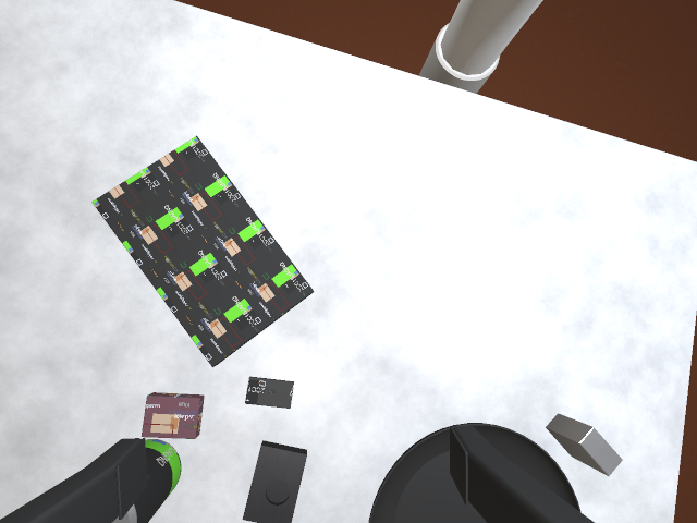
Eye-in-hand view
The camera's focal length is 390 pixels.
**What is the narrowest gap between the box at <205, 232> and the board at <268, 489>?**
100 mm

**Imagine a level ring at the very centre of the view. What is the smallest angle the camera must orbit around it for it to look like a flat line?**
80 deg

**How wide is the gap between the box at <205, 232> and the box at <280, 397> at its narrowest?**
33 mm

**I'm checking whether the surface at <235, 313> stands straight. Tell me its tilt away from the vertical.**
90 deg

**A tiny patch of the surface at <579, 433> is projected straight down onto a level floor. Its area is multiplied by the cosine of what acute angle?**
89 deg

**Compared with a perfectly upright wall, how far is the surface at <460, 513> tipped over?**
90 deg

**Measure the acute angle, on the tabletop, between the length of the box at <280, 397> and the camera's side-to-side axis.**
7 deg

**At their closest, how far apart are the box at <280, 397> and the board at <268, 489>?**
39 mm

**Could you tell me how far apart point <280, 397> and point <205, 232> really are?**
207 mm

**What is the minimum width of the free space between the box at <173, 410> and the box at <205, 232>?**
36 mm

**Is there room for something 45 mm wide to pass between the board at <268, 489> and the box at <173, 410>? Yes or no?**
yes

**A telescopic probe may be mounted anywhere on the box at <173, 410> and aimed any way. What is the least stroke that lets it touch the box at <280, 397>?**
47 mm

